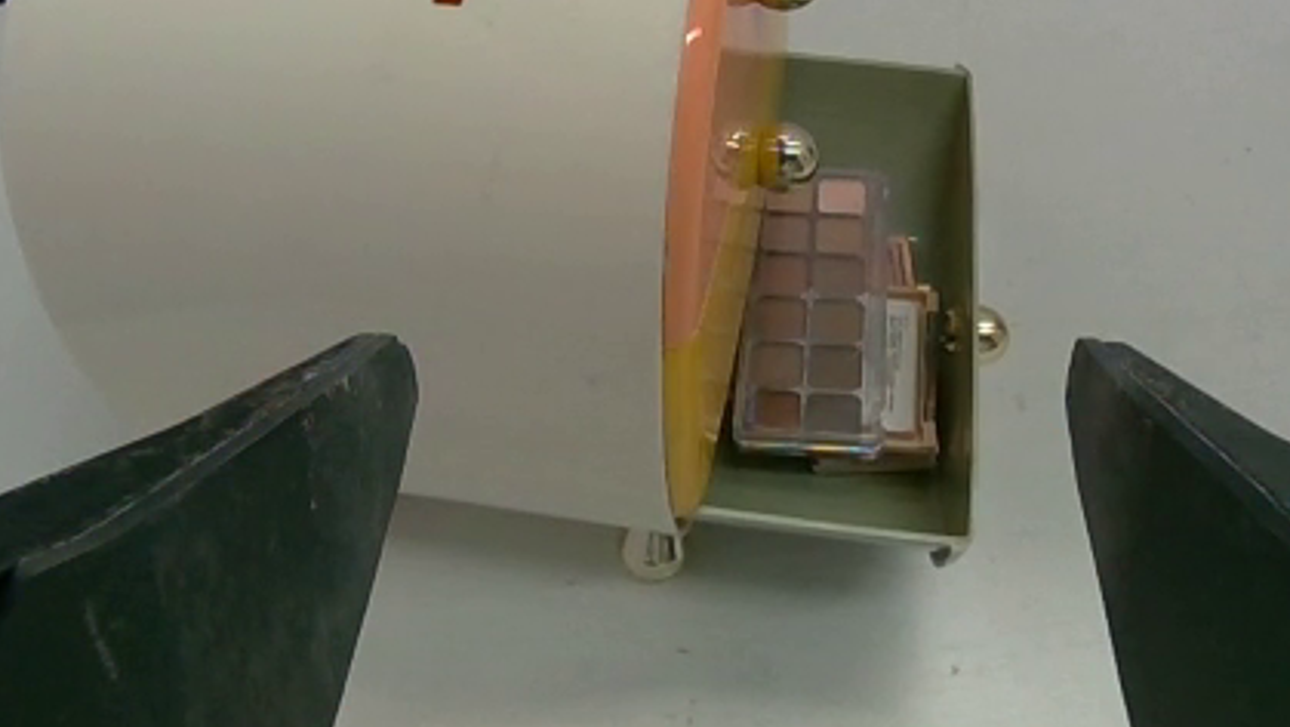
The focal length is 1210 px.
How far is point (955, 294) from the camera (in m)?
0.444
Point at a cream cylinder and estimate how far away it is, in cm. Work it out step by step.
Pixel: (278, 149)
Edges: (7, 28), (718, 144)
Size in the image = √((718 − 7)² + (144 − 28)²) = 720 px
Actual size ≈ 16.9 cm
Depth = focal length × actual size / size in the image = 1210 × 16.9 / 720 = 28.4 cm
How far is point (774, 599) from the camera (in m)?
0.433
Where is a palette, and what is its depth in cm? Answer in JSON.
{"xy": [811, 343], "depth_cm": 44.0}
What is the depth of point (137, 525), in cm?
8.9
